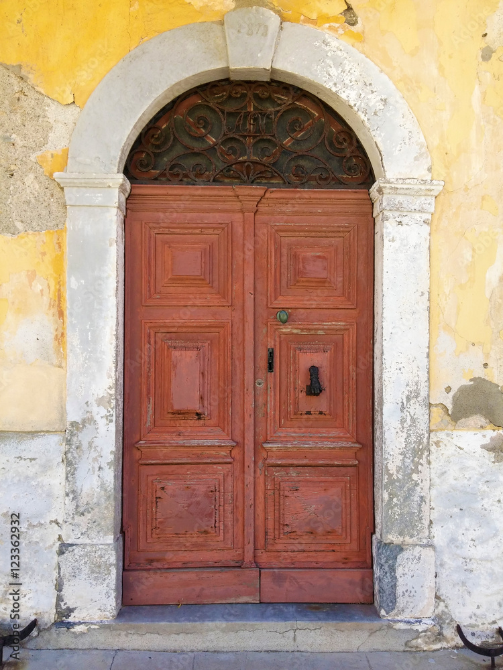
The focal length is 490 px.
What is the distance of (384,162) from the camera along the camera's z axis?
3.00 meters

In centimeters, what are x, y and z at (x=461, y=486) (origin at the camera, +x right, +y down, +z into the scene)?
(128, 93, 300)

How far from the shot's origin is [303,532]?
10.4 feet

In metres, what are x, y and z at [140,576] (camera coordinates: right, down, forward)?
(-0.70, 1.52, 3.09)

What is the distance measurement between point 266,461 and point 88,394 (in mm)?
1190

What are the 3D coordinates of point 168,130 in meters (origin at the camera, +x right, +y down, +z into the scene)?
(-0.54, -1.32, 3.19)

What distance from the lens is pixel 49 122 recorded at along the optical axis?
2.98 m

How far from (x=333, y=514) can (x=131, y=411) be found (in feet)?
4.81

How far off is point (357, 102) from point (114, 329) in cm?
202

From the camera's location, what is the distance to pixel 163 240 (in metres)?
3.17

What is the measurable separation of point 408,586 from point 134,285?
2484 mm

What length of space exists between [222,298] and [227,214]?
1.79 ft

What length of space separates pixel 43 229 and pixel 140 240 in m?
0.58

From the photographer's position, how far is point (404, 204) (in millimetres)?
2990

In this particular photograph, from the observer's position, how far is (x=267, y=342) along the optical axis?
3203mm

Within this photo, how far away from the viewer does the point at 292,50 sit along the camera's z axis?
2.99m

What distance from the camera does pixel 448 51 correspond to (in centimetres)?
303

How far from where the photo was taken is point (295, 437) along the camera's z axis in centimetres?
319
